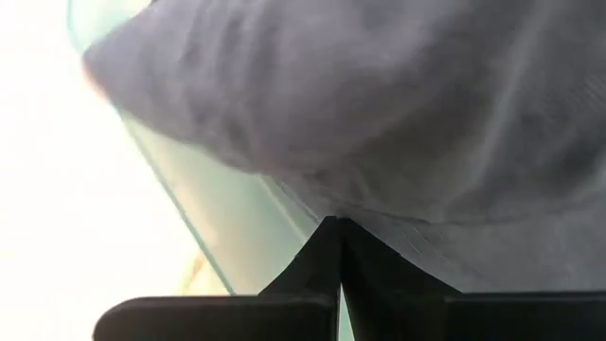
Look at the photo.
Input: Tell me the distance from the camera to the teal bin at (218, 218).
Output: 154mm
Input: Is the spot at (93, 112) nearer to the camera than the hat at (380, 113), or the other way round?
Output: the hat at (380, 113)
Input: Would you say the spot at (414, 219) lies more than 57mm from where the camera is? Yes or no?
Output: yes
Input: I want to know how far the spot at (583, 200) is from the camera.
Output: 116mm
